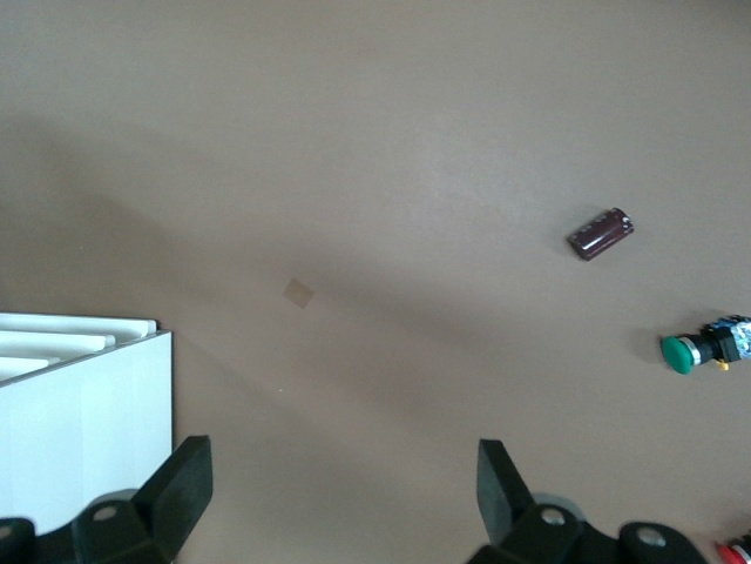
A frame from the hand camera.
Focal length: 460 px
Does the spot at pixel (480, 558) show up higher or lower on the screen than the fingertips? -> lower
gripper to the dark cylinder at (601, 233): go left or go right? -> right
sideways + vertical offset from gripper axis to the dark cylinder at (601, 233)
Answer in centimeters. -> right 22.7 / up 7.6
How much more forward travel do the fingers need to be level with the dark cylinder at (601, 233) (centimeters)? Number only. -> 27.8
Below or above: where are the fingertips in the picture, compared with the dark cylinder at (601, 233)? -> below
